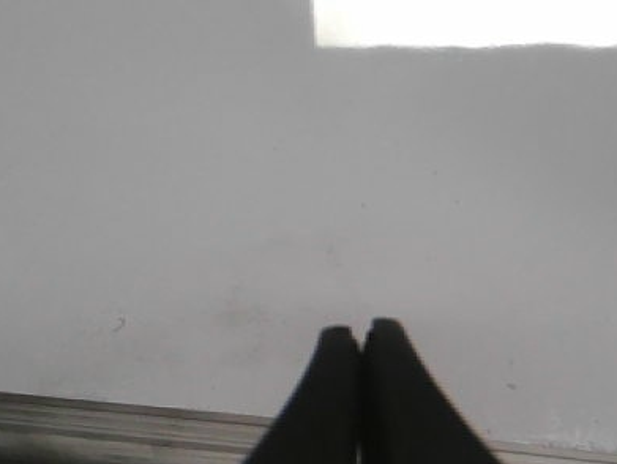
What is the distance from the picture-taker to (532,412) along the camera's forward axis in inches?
9.23

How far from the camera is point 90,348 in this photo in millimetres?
265

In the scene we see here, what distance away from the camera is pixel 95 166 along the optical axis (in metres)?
0.28

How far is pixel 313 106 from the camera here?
26.9 cm

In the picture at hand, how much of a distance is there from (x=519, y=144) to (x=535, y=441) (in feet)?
0.31

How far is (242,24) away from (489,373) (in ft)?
0.49

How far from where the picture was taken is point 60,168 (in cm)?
28.1

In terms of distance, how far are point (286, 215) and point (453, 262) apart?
2.29 inches

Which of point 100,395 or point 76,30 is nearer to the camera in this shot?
point 100,395

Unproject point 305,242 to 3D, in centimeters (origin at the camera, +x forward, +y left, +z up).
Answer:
(25.9, 0.1, -0.3)

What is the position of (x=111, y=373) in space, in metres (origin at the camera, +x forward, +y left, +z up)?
(0.262, 0.063, -0.045)

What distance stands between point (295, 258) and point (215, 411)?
0.177 ft

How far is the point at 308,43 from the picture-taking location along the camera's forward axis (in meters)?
0.27

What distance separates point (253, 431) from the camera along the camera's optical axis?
0.25 metres

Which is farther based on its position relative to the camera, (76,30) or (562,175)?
(76,30)

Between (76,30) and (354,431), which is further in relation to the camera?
(76,30)

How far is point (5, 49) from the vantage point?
0.968ft
